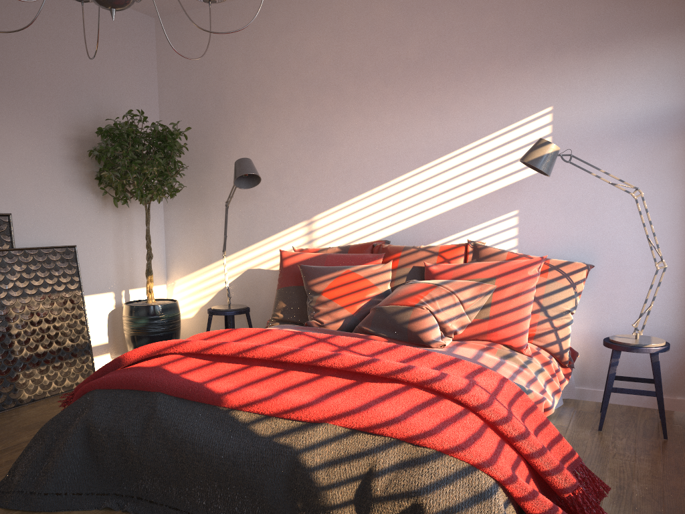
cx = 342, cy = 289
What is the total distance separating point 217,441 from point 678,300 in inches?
112

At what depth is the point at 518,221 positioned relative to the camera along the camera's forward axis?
3.90m

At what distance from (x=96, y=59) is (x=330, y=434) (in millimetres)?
3861

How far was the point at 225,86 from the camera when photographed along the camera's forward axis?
4.83 meters

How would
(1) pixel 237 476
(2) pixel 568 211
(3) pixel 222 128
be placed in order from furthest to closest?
1. (3) pixel 222 128
2. (2) pixel 568 211
3. (1) pixel 237 476

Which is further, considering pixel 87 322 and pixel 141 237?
pixel 141 237

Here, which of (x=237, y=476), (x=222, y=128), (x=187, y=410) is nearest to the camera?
(x=237, y=476)

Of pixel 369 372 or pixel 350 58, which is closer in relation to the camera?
pixel 369 372

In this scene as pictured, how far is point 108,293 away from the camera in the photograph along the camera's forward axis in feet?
15.7

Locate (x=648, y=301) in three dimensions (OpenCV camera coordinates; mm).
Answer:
(1859, 72, 3598)

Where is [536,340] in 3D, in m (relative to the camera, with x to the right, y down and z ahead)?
(1.10, 0.29, 3.38)

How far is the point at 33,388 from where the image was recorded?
12.8 ft

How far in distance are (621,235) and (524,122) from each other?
936 millimetres

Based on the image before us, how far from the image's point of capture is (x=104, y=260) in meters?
4.73

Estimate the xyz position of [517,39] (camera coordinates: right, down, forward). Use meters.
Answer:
(1.12, -1.60, 3.78)

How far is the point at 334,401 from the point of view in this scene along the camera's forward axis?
7.13 feet

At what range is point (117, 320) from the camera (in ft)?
16.0

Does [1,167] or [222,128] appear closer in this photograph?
[1,167]

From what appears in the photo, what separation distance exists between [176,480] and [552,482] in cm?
140

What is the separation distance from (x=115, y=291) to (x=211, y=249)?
33.4 inches

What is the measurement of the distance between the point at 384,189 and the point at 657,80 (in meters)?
1.81

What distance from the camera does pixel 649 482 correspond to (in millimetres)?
2624

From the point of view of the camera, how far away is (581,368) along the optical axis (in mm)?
3815
